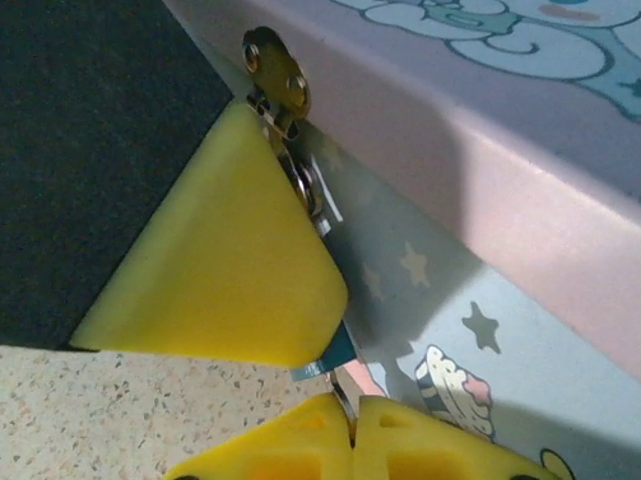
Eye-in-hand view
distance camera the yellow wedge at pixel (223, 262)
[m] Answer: ~0.064 metres
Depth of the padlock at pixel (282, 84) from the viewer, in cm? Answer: ~7.3 centimetres
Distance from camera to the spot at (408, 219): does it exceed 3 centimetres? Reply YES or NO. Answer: YES
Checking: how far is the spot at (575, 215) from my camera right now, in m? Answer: ~0.040 metres
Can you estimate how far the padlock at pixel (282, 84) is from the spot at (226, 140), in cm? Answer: ~1.7 centimetres
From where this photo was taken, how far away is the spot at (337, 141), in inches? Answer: ~2.6 inches
